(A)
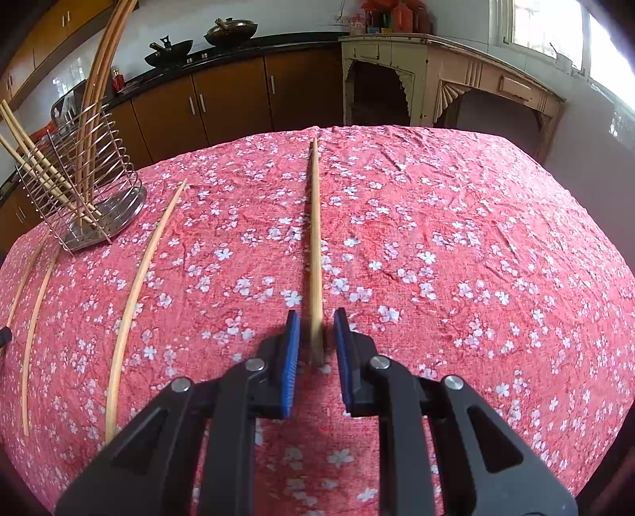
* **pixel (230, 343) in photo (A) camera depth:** 12 centimetres.
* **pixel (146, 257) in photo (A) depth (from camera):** 16 centimetres.
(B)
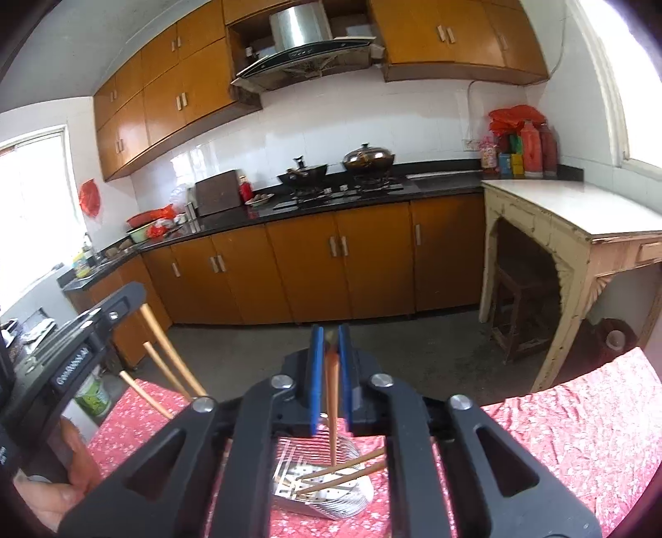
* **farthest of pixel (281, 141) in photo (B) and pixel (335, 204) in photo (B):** Pixel (281, 141) in photo (B).
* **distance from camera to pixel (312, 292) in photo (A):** 14 centimetres.
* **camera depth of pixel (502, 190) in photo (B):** 81 centimetres.
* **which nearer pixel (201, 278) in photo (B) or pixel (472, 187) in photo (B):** Pixel (472, 187) in photo (B).
